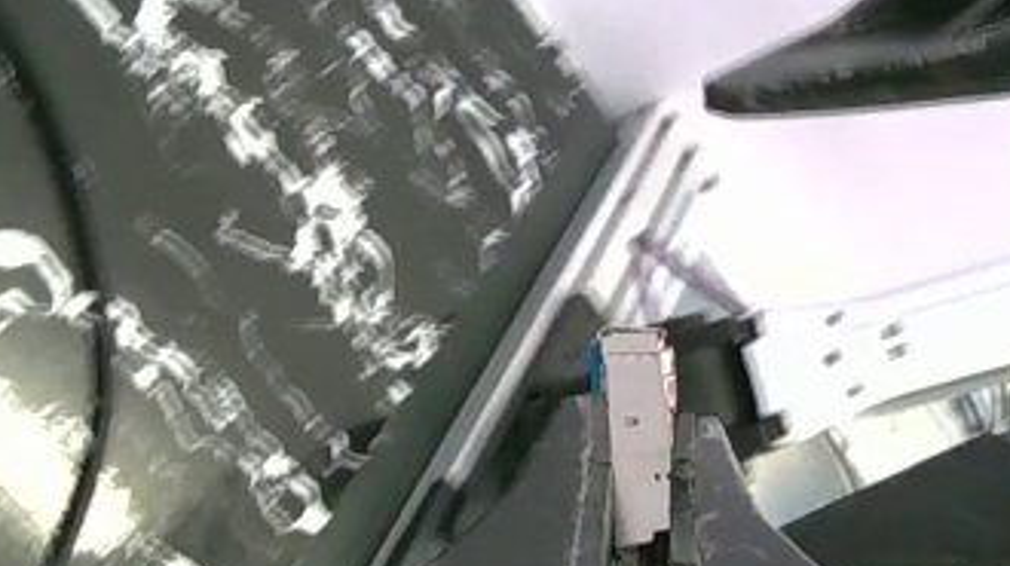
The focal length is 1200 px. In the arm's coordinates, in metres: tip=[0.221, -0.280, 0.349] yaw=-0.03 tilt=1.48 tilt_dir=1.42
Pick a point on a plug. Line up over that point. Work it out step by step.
Plug: pixel (638, 420)
Spot straight below the gripper: left of the picture
Error right in the picture: about -0.007 m, ignoring height (the point only appears right of the landing spot because of the viewpoint)
Error up in the picture: about -0.002 m
Picture right, in the arm's axes = (cos(yaw), sin(yaw)) = (cos(-0.03), sin(-0.03)) = (1.000, -0.030)
Picture up, in the arm's axes = (-sin(yaw), cos(yaw)) = (0.030, 1.000)
Move = error right * picture right + error up * picture up = -0.007 * (1.000, -0.030) + (-0.002) * (0.030, 1.000) = (-0.007, -0.002) m
New position = tip + move = (0.221, -0.280) + (-0.007, -0.002) = (0.214, -0.282) m
Length of the move = sqrt((-0.007)^2 + (-0.002)^2) = 0.007 m
Already lined up (within 0.02 m)? 0.007 < 0.02, so yes
